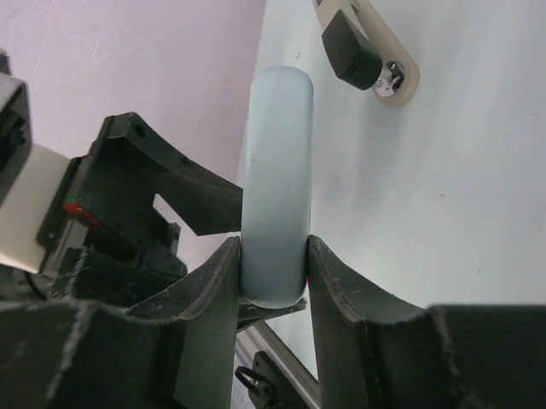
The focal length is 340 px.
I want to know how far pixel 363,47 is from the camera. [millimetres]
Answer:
231 mm
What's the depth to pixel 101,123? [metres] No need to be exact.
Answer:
0.43 m
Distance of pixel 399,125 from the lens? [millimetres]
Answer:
265 mm
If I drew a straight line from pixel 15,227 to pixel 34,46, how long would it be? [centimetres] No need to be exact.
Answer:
35 cm
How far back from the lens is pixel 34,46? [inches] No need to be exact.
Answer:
15 in
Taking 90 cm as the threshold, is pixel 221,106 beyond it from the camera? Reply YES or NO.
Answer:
NO
